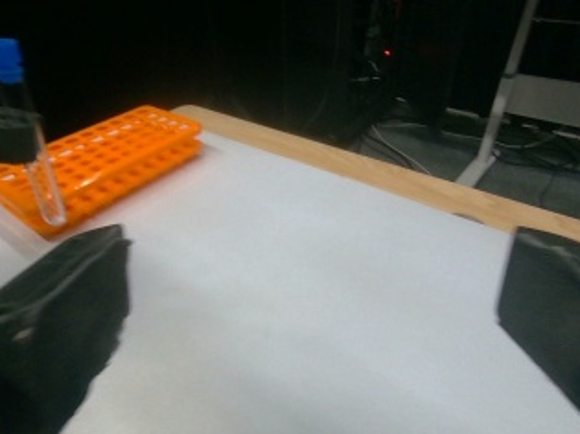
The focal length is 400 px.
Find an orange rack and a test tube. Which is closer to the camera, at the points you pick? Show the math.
Orange rack: at (122, 151), depth ~ 47.9 cm
Test tube: at (0, 48), depth ~ 20.6 cm
Depths: 20.6 < 47.9
Answer: test tube
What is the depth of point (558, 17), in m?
1.441
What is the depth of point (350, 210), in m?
0.446
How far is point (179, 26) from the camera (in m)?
1.504
